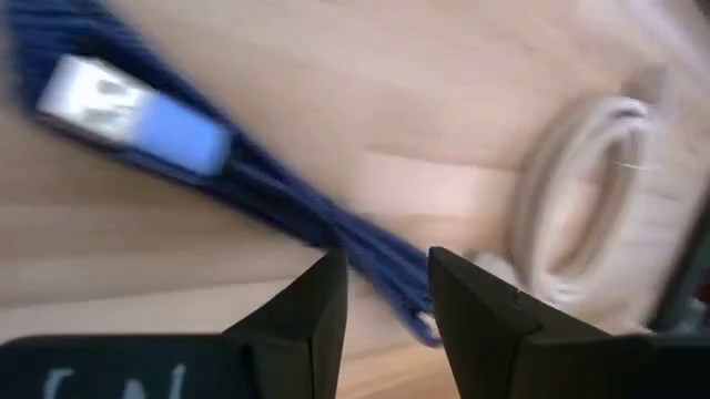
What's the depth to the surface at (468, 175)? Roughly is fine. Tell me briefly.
From the lens, the surface at (468, 175) is about 17 centimetres away.
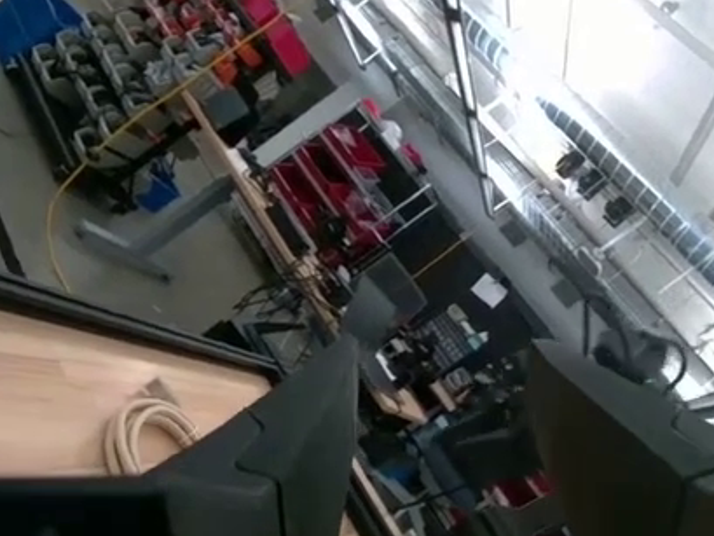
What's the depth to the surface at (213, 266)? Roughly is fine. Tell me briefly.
From the lens, the surface at (213, 266) is about 430 centimetres away.
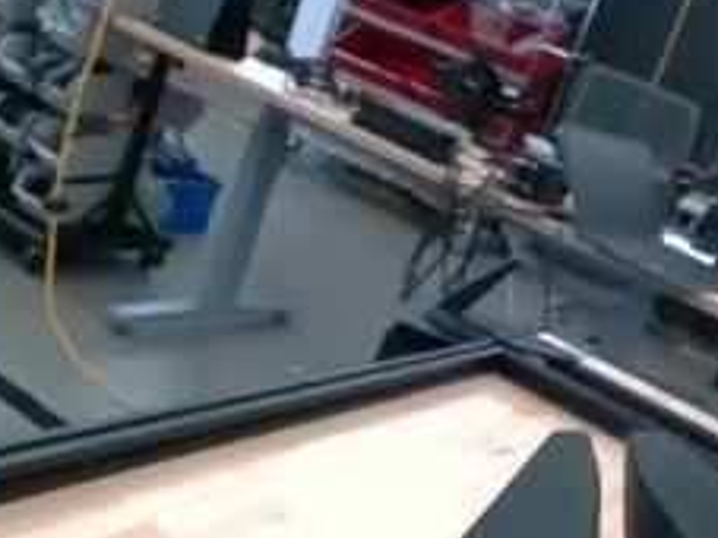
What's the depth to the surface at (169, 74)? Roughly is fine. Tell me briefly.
From the lens, the surface at (169, 74) is about 321 centimetres away.
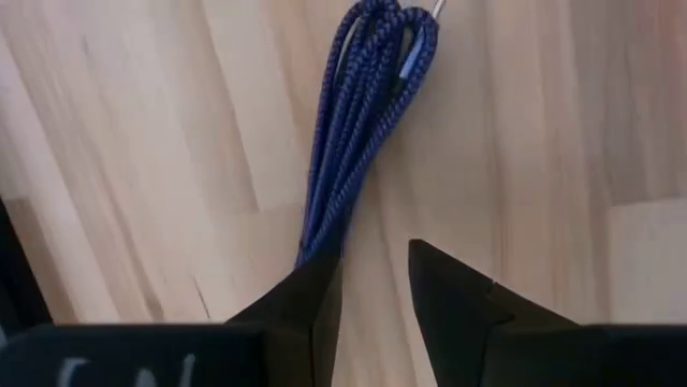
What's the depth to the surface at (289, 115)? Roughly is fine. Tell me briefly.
From the lens, the surface at (289, 115) is about 12 centimetres away.
